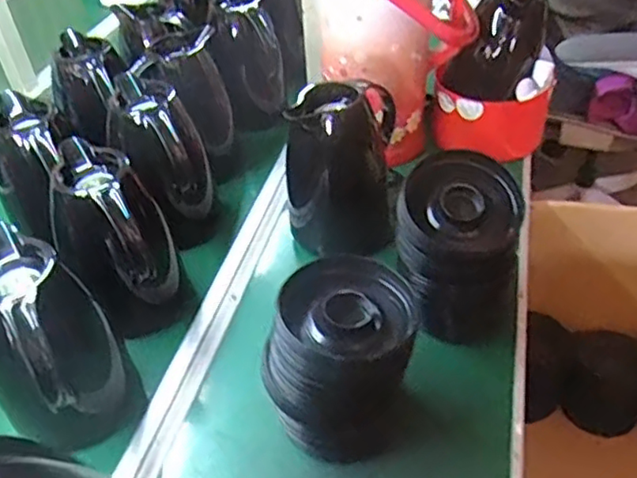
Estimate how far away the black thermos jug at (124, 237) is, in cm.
69.5
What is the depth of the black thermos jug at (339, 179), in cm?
77.5
